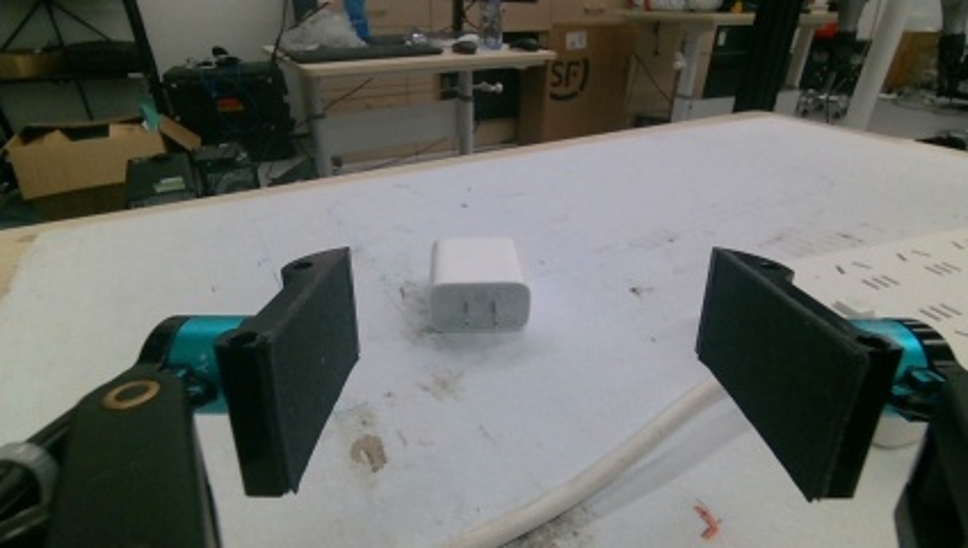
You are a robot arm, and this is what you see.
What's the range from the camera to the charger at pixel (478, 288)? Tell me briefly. In this image, the depth of the charger at pixel (478, 288) is roughly 22.8cm.
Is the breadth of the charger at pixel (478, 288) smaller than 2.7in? yes
